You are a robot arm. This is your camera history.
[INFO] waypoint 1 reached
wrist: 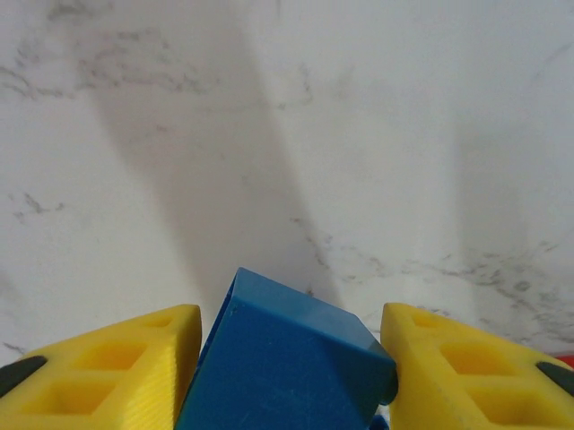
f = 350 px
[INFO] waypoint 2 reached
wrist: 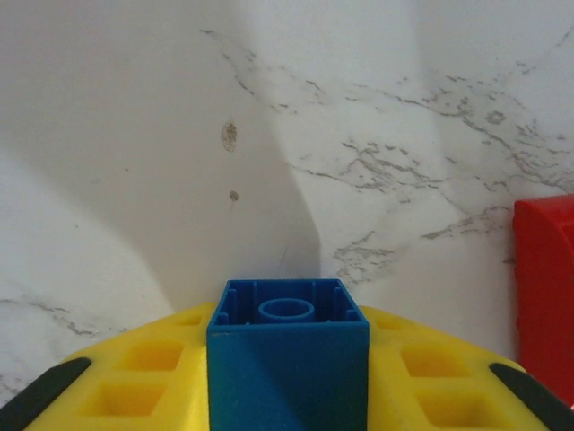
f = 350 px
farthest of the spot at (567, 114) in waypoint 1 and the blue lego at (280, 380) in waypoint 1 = the spot at (567, 114) in waypoint 1
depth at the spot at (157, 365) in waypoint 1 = 6.4 cm
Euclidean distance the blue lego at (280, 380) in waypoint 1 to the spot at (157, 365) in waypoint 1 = 2.5 cm
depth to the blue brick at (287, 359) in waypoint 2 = 6.9 cm
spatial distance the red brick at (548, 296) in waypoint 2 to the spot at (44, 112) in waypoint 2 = 14.1 cm
